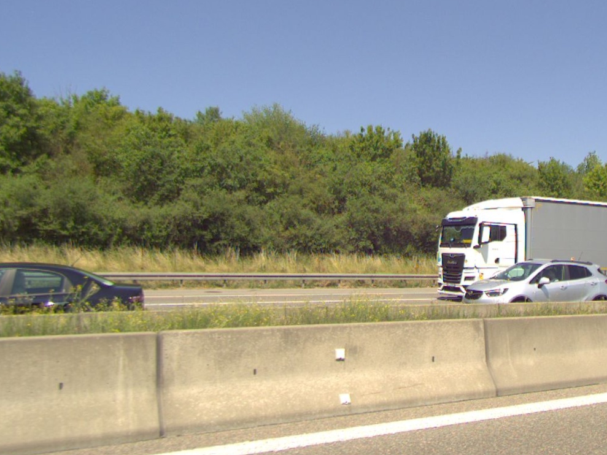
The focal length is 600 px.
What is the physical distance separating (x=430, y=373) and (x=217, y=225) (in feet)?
103

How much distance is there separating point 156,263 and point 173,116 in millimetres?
19413

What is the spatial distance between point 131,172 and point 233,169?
20.0ft

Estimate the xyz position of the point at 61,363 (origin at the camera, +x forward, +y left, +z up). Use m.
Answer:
(5.06, 1.87, -1.04)

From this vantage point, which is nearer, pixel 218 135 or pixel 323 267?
pixel 323 267

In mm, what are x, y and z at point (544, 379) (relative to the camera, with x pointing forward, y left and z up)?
(6654, -2804, -1700)

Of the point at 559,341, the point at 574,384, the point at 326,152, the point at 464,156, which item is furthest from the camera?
the point at 464,156

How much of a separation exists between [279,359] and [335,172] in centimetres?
3772

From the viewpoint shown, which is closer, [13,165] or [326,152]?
[13,165]

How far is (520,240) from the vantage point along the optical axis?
22614 mm

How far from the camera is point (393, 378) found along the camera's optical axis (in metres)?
6.03

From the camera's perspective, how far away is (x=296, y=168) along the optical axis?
1739 inches

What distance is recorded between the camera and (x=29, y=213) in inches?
1333

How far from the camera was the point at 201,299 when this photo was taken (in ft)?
23.7

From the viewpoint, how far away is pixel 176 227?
37.7 metres

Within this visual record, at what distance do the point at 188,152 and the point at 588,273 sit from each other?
29.3m

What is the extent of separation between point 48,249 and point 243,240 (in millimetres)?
11030

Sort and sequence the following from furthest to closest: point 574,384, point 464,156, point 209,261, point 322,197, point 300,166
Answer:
point 464,156
point 300,166
point 322,197
point 209,261
point 574,384

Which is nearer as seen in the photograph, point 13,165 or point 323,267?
point 323,267

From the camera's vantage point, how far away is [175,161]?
3924 cm

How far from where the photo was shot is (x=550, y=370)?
673cm

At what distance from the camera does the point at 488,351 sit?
6588mm

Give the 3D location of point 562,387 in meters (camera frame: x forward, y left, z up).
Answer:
(6.46, -2.94, -1.75)
